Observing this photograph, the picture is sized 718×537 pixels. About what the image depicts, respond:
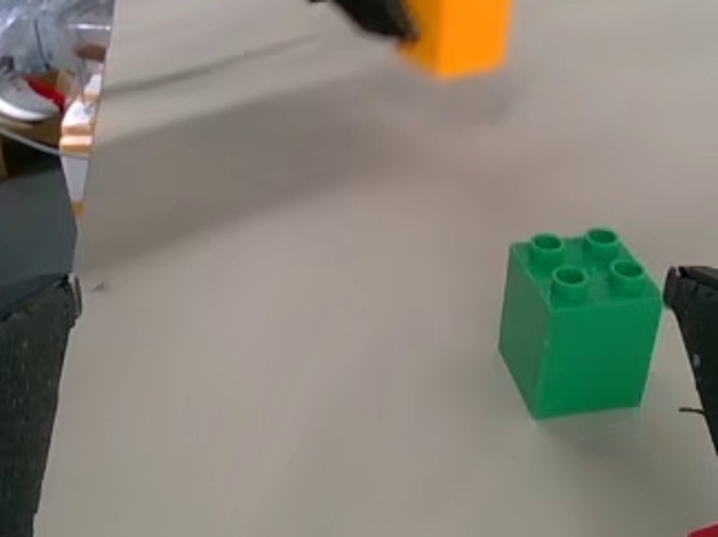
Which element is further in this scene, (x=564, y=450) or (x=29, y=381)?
(x=564, y=450)

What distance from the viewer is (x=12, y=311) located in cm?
8.4

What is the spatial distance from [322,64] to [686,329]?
37.1 centimetres

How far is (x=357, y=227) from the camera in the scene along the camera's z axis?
0.322 metres

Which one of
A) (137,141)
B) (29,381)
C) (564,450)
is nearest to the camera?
(29,381)

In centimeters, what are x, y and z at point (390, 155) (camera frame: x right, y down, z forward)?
(1.3, -4.8, 36.4)

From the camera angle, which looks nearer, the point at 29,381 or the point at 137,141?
the point at 29,381

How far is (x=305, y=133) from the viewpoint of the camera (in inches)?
15.05

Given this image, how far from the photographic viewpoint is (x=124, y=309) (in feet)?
0.925

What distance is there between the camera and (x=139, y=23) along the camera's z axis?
0.511 metres

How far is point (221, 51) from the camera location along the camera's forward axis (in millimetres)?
473

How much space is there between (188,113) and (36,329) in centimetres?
32.8

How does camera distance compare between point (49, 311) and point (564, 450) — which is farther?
point (564, 450)

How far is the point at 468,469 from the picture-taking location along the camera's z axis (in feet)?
0.750

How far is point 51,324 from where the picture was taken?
9.4 centimetres

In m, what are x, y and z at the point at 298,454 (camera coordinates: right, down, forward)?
(-0.016, 0.049, 0.231)

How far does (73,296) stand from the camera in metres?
0.104

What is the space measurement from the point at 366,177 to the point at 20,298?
268 millimetres

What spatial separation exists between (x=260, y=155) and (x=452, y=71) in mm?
87

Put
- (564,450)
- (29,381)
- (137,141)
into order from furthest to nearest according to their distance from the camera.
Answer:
1. (137,141)
2. (564,450)
3. (29,381)

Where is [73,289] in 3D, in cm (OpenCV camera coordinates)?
(-3.5, 0.3, 10.8)

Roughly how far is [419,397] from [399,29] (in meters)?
0.167
